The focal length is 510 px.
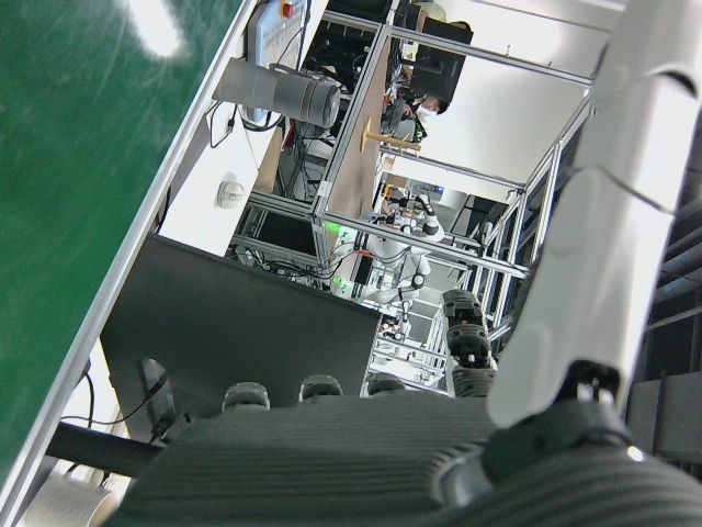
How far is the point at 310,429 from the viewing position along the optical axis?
0.109 meters

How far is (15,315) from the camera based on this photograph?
20.6cm

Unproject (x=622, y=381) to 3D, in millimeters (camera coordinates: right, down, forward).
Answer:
(48, 20, 90)

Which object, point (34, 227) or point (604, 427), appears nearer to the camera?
point (604, 427)

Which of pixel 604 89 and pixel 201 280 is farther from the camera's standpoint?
pixel 201 280

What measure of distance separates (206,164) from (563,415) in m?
0.980

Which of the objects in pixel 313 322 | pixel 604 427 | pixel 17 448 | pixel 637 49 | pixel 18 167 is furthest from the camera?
pixel 313 322

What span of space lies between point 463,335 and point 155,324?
15.76 inches

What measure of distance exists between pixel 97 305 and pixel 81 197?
5.8 cm

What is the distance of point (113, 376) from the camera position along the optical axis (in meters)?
0.647

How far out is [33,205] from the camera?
0.646ft

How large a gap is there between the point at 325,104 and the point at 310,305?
0.518m

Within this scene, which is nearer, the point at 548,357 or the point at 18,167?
the point at 548,357

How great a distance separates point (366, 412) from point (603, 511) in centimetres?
5.6

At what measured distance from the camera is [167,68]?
0.850 ft

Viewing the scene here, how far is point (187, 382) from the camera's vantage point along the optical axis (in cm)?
59.7

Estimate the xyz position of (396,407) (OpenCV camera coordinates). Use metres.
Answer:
(0.010, 0.033, 0.120)

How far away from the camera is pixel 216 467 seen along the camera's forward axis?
0.098 meters

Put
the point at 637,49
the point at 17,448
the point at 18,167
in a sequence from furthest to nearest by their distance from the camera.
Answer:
the point at 17,448, the point at 18,167, the point at 637,49

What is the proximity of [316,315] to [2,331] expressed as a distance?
289 millimetres

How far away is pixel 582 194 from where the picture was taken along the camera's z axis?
9.4 cm

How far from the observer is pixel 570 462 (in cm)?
7.9

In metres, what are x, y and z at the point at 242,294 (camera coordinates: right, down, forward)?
(-0.104, 0.026, 0.481)
